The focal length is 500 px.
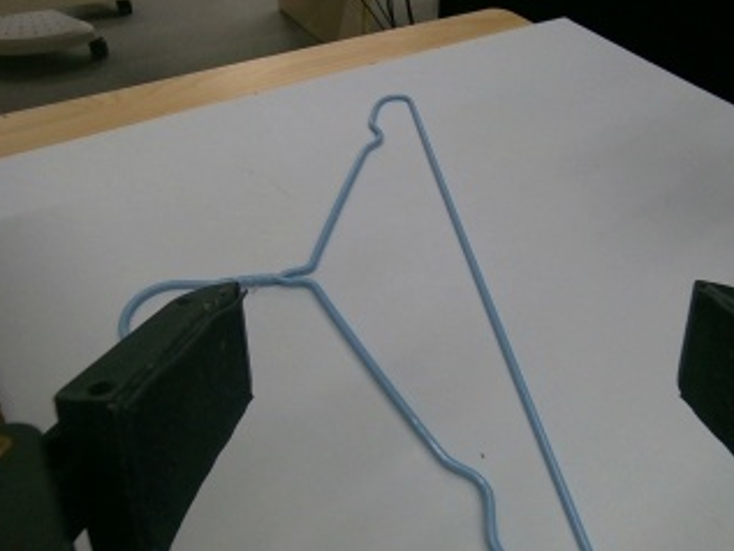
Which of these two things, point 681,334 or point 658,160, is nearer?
point 681,334

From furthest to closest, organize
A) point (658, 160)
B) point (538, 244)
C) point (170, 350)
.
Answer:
1. point (658, 160)
2. point (538, 244)
3. point (170, 350)

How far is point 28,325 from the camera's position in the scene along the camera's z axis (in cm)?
27.3

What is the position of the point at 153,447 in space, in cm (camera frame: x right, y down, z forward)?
(-2.7, 2.2, 6.7)

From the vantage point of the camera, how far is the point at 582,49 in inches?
20.69

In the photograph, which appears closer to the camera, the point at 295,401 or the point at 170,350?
the point at 170,350

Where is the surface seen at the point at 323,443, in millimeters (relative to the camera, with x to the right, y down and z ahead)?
(-20, 77, 232)

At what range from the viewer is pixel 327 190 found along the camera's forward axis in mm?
352

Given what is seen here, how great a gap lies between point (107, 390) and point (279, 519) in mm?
170

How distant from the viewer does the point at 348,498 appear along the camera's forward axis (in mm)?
216

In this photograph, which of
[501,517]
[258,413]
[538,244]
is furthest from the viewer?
[538,244]

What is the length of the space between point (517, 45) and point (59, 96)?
147.6 cm

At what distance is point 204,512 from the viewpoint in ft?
0.696

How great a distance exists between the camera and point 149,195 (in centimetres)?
34.3

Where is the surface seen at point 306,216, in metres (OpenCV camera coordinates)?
(-0.038, -0.039, 0.334)

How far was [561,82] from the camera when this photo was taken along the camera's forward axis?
473 mm

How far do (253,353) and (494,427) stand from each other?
0.416ft

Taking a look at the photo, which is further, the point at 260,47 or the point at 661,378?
the point at 260,47

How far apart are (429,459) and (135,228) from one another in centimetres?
22.6

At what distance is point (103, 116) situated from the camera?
0.438m

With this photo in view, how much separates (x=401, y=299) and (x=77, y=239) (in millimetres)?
197

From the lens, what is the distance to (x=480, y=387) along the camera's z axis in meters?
0.252

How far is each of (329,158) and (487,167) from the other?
0.119 m
